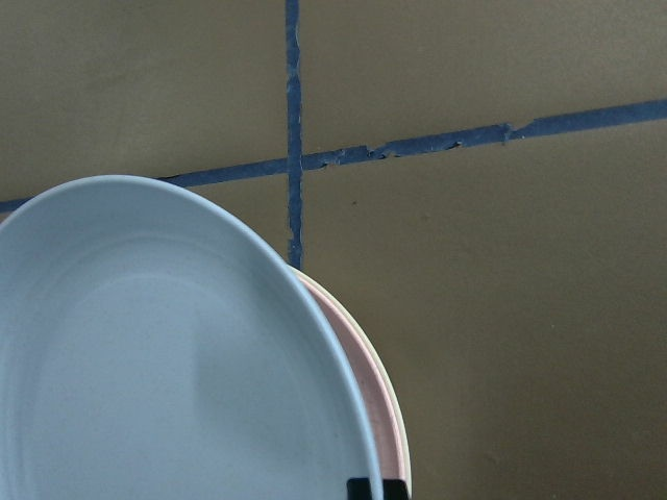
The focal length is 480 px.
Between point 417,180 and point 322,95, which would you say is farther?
point 322,95

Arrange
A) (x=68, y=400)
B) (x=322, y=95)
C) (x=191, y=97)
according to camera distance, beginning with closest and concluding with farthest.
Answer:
(x=68, y=400)
(x=322, y=95)
(x=191, y=97)

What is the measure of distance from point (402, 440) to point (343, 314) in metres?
0.068

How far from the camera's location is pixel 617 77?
0.797 feet

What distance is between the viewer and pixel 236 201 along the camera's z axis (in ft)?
1.033

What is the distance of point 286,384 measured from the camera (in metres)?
0.175

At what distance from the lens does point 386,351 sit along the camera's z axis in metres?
0.266

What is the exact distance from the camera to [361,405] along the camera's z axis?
152 millimetres

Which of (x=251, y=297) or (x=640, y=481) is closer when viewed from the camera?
(x=251, y=297)

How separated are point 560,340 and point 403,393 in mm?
84

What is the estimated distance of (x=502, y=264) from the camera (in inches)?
9.88

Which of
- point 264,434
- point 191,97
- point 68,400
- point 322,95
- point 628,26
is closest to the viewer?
point 264,434

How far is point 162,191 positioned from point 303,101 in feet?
0.501

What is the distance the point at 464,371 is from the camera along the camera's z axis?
250 mm

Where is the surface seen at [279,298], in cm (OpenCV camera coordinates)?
(-2.0, 1.8, 17.6)

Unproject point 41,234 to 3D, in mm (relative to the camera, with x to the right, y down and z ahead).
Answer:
(-120, -6, 197)

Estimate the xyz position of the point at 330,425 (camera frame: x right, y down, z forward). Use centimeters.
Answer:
(-0.1, 6.0, 16.4)

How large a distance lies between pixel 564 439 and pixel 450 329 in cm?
7.3

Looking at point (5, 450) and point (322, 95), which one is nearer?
point (5, 450)

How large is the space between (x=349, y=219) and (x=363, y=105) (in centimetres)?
7.0

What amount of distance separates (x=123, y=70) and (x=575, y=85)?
315mm

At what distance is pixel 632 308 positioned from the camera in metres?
0.228

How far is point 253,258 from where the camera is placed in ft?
0.600
